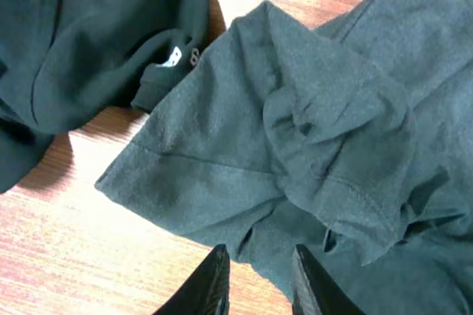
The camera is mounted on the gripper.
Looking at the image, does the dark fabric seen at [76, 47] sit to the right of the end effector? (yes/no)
No.
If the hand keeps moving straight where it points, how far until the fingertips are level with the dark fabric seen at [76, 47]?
9.1 cm from the fingertips.
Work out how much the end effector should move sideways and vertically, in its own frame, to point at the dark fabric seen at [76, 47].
Shift 9.9 cm left and 5.9 cm up.
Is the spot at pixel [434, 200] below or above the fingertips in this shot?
The spot at pixel [434, 200] appears above the fingertips in the shot.
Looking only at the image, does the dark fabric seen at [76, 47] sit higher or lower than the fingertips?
The dark fabric seen at [76, 47] is higher in the image.
